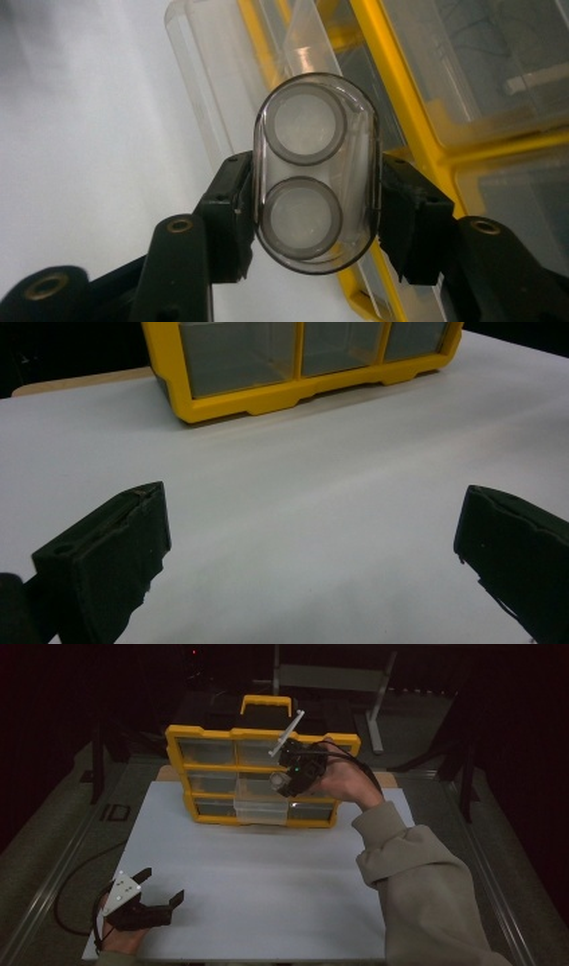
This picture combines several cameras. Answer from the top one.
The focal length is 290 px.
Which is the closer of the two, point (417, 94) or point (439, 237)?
point (439, 237)

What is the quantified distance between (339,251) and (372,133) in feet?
0.11

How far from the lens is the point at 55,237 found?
29.0 cm

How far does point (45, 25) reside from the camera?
31.9 cm

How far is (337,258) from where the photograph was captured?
0.255 ft

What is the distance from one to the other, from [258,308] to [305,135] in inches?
11.53

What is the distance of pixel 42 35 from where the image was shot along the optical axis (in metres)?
0.32

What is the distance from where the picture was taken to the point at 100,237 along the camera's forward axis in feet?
0.97

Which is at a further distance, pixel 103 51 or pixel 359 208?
pixel 103 51

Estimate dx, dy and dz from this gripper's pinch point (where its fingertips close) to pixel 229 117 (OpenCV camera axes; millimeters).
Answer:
(-72, -57, 230)

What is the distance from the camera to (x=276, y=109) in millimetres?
78

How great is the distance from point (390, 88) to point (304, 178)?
3.91 inches

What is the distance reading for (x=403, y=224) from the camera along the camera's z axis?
0.07 meters

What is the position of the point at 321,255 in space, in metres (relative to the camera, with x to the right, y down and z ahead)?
(0.010, 0.025, 0.077)

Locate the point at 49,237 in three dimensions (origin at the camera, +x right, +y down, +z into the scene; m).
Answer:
(-0.234, 0.076, 0.288)

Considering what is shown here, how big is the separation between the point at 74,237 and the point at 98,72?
17.9 centimetres

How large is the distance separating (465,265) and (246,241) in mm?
53

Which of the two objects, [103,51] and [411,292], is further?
[103,51]

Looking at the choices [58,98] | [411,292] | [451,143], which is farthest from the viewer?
[58,98]

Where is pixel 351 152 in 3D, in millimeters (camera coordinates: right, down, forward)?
(18, -2, 77)

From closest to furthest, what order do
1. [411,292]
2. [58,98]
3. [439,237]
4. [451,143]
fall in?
1. [439,237]
2. [451,143]
3. [411,292]
4. [58,98]

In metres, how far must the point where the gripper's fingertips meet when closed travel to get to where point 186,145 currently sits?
0.25

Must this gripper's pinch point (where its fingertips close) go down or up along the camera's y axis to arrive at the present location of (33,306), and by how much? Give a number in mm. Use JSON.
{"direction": "down", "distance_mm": 18}

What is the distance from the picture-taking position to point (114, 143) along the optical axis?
31.4 cm

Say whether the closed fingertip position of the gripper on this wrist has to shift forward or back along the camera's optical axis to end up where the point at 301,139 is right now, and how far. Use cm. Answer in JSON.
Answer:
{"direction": "back", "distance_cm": 3.5}

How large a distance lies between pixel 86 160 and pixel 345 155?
0.32 metres

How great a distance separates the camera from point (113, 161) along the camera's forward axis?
0.31 m
